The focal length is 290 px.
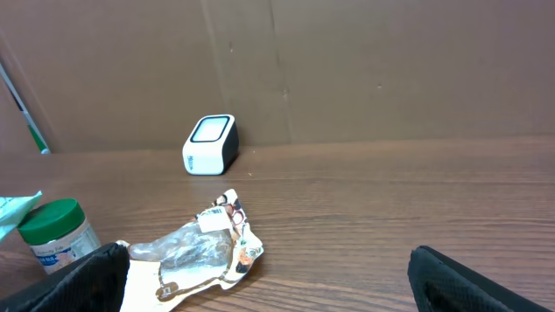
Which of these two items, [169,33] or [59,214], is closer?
[59,214]

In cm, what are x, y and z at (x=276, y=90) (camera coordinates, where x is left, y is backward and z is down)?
(0.3, -61.2, -14.1)

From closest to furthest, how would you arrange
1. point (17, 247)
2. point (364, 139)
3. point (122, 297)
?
point (122, 297)
point (17, 247)
point (364, 139)

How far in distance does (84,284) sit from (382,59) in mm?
562

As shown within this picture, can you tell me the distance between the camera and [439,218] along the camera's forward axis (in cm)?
36.4

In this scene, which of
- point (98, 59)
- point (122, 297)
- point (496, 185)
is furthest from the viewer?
point (98, 59)

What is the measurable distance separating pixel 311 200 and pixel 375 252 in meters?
0.135

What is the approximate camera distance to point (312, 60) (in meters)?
0.565

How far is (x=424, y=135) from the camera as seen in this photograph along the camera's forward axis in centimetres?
56.9

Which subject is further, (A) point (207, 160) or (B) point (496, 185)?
(A) point (207, 160)

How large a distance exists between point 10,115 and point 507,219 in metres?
1.226

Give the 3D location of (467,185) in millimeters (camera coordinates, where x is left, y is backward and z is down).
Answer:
(-278, -415, 44)

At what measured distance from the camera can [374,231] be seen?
0.361 meters

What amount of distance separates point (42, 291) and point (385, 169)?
0.493 metres

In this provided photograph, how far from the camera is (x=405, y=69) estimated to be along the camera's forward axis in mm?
526

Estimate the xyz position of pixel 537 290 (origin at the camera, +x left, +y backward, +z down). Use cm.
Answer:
(-23.9, -26.1, 12.4)

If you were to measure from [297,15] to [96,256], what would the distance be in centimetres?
55.1

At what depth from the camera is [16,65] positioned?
0.787 meters

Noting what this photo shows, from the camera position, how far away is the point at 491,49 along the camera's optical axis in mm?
478

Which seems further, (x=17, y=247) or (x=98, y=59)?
(x=98, y=59)

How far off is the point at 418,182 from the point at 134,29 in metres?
0.668

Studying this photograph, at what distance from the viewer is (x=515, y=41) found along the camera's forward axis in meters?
0.465

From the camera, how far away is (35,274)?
1.250ft
